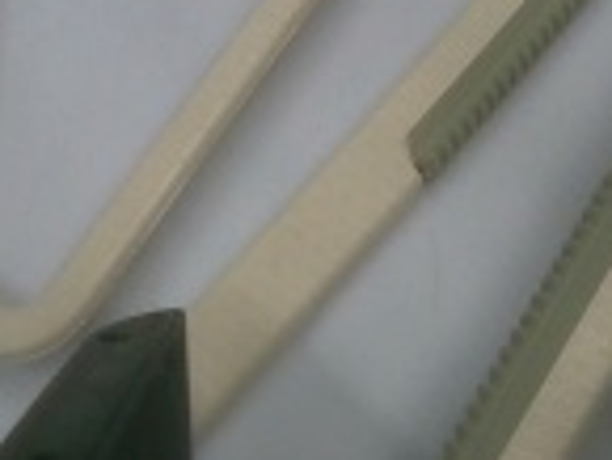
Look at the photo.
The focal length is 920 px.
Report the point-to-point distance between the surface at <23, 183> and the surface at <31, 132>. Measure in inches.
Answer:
0.3
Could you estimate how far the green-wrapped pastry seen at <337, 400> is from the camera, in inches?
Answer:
Not in this picture.
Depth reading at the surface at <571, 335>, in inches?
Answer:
4.3
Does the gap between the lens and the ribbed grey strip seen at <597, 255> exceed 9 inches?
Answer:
No.
